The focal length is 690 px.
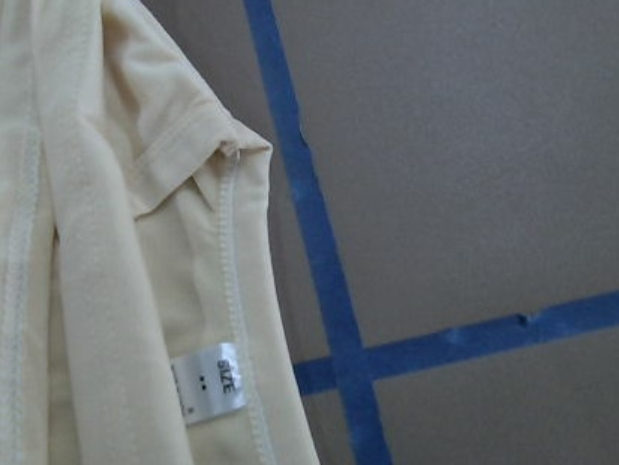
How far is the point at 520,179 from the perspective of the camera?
224 millimetres

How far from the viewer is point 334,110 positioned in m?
0.243

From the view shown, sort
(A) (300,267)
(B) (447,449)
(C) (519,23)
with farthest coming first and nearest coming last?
(C) (519,23), (A) (300,267), (B) (447,449)

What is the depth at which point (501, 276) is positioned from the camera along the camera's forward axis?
0.691 feet

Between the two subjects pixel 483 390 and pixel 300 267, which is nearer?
pixel 483 390

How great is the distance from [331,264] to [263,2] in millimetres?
111

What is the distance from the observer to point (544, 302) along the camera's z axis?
0.675ft

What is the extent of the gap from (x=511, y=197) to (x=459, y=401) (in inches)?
2.66

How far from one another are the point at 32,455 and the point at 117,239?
0.066 metres

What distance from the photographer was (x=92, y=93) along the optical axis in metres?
0.230

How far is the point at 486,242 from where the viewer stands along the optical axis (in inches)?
8.50

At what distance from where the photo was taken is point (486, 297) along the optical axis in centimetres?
20.8

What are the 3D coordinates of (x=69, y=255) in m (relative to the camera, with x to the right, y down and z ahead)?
(-0.073, 0.007, 0.210)

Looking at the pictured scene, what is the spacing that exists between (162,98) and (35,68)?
4.4 cm

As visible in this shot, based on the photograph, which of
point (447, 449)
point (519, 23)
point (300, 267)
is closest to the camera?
point (447, 449)

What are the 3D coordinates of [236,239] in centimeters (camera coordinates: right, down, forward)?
(-2.3, 0.2, 21.9)

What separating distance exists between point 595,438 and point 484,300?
4.8 cm

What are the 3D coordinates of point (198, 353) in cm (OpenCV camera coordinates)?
(-3.3, 3.6, 20.4)

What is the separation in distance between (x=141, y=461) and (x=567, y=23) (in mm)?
200

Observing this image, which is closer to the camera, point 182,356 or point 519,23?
point 182,356

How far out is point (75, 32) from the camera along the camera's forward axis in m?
0.236

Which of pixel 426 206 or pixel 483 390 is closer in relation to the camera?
pixel 483 390

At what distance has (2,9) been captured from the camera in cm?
25.6
